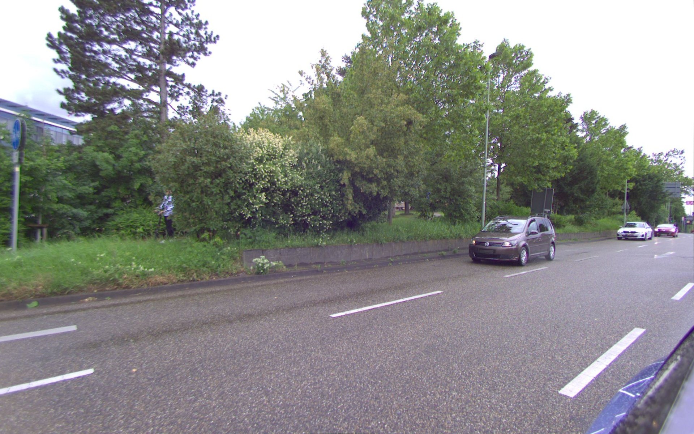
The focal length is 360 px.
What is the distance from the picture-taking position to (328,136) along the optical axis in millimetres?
12506

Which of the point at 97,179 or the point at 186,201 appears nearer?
the point at 186,201

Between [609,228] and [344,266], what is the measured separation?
1237 inches

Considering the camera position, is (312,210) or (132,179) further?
(132,179)

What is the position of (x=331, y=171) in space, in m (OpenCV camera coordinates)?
(-0.34, -1.20, 10.85)

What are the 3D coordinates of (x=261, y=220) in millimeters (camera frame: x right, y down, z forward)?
(-2294, 200, 10223)

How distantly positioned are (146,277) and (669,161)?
263 ft

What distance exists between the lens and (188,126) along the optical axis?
8.96m

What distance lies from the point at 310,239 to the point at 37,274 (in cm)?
602

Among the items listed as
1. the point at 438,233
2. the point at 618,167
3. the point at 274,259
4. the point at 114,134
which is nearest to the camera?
the point at 274,259

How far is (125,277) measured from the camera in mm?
6847

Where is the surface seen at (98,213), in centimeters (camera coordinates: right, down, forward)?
(-993, 4, 1460)

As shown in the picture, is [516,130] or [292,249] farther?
[516,130]

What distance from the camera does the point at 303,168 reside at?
427 inches

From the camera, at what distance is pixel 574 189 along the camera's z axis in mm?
27170

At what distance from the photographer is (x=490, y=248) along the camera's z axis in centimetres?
1172

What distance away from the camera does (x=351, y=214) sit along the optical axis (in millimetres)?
11166

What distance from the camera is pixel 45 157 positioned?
495 inches

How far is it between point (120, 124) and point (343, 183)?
36.8ft

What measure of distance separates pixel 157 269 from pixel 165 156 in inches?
104

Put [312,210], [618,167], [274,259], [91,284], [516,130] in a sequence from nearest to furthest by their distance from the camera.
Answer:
[91,284] → [274,259] → [312,210] → [516,130] → [618,167]

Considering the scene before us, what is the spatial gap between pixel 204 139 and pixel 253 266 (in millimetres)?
3080

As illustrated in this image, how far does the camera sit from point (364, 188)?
35.5ft
